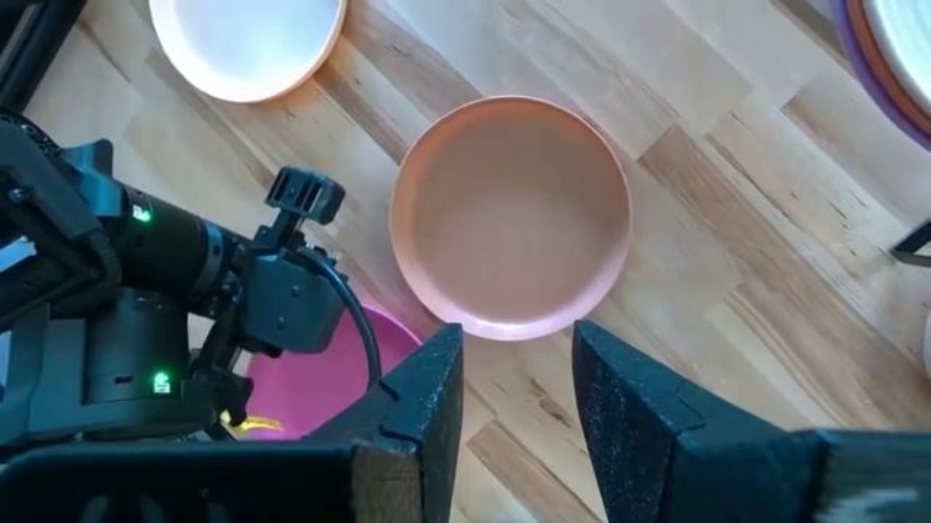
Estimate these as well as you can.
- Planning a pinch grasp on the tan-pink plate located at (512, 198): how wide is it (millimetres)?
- ~188 mm
